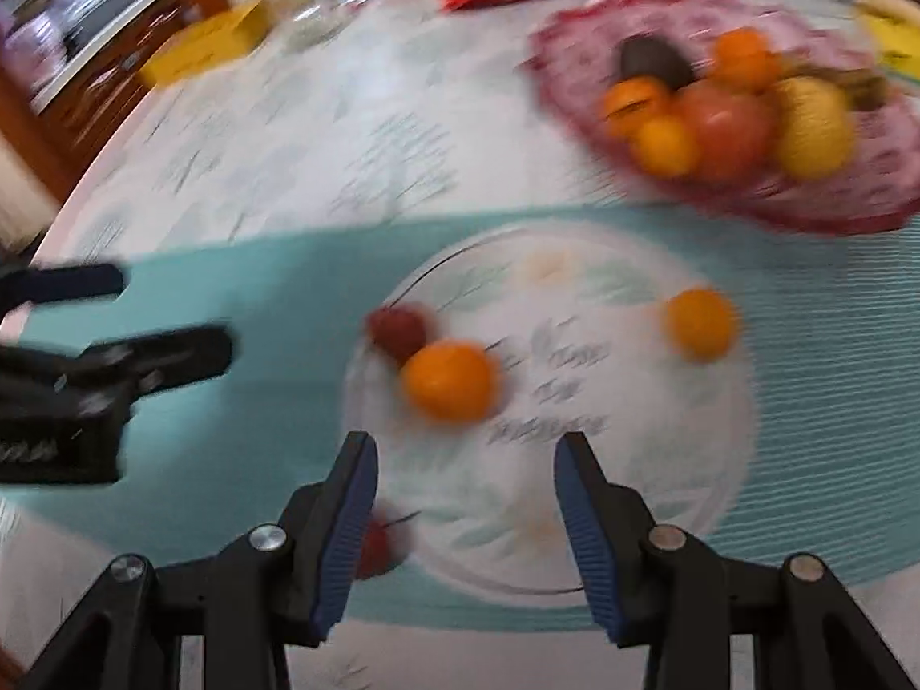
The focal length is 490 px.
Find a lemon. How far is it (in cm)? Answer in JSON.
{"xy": [817, 139], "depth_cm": 21.8}
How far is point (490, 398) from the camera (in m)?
0.21
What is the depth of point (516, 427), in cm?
22.3
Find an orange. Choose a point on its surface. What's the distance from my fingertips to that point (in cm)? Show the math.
Where the fingertips would meet: at (468, 450), depth: about 12.9 cm
Orange: at (452, 377), depth: about 20.6 cm
Ahead = object depth - fingertip depth = 20.6 - 12.9 = 7.7 cm
Right of the fingertips: about -0.6 cm
Down from the fingertips: about -1.0 cm
Distance = sqrt(ahead^2 + right^2 + down^2) = sqrt(7.7^2 + (-0.6)^2 + (-1.0)^2) = 7.8 cm
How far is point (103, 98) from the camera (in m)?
1.12
